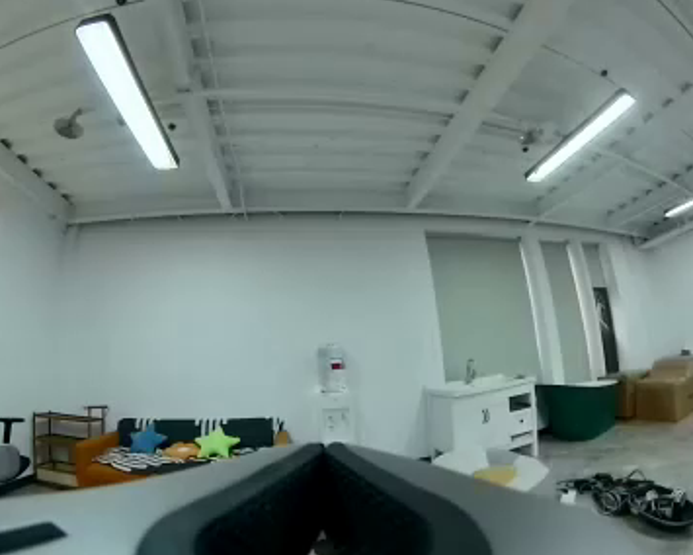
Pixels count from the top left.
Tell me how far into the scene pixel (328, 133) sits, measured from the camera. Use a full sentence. In camera coordinates, pixel (328, 133) has a depth of 2.238 m.
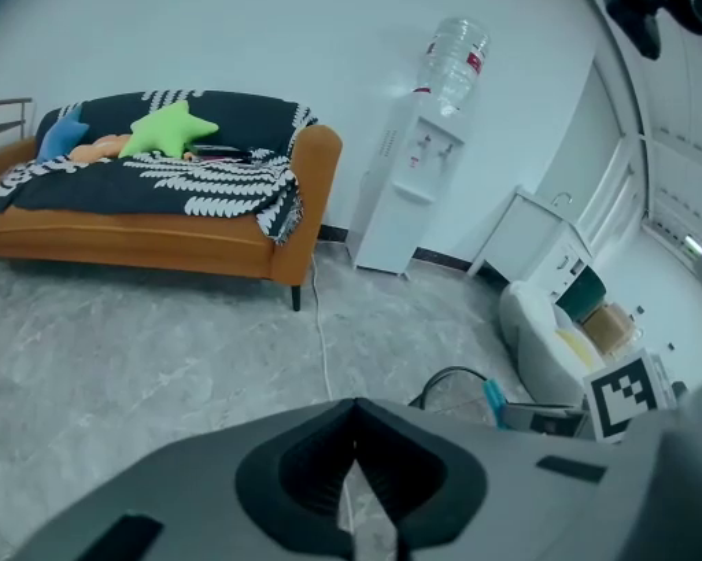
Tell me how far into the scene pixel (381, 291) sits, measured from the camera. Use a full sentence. In camera coordinates, pixel (381, 291) has a depth of 0.962 m.
